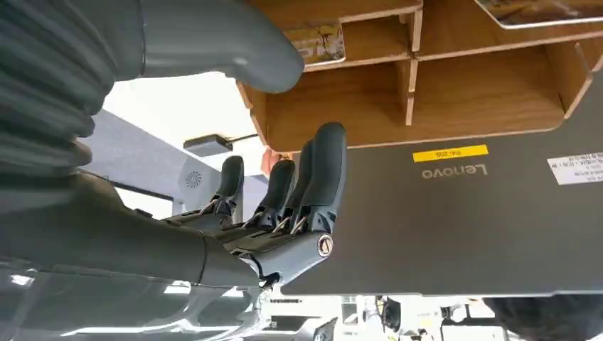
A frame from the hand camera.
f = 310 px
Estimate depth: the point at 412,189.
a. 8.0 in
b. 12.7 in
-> b
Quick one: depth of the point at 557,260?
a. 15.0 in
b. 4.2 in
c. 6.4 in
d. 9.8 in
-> d
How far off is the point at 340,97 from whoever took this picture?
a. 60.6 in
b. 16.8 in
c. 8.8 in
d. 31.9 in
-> c
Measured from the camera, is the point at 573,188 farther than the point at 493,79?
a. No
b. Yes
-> b
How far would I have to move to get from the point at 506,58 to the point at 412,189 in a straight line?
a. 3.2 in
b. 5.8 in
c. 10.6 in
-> b
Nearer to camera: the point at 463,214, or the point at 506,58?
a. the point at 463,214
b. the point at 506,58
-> b
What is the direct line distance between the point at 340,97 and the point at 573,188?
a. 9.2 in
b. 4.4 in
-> a
